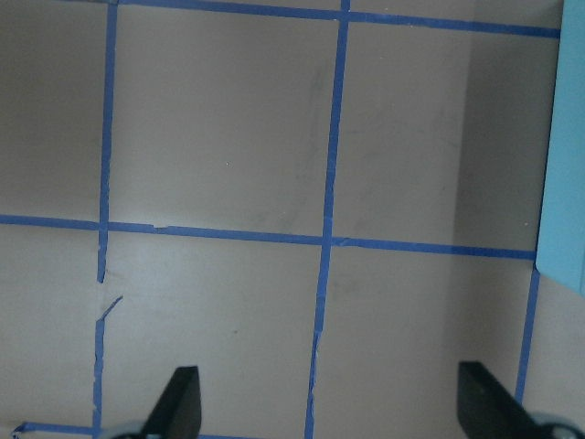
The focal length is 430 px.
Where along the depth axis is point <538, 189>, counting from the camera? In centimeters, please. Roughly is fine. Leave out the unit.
47
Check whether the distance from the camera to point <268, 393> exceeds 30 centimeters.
yes
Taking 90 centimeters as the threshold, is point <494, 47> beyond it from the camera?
no
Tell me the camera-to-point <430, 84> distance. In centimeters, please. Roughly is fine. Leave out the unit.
45
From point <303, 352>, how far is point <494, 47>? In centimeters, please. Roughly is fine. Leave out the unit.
39
